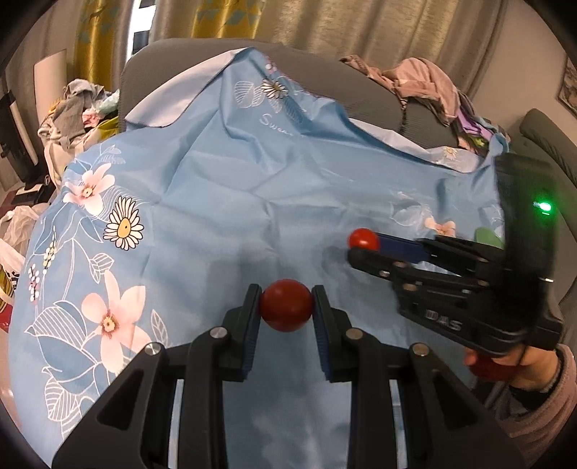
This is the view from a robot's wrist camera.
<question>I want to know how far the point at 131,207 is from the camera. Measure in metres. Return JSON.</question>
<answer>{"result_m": 0.202}</answer>
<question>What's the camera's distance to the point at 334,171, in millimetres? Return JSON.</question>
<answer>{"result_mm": 383}</answer>
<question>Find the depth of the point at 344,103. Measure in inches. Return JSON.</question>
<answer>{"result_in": 18.3}</answer>
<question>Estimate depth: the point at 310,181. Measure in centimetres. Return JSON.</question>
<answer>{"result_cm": 30.0}</answer>
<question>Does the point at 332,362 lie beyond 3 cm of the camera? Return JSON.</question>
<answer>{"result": true}</answer>
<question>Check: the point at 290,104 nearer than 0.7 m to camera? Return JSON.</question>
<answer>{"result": true}</answer>
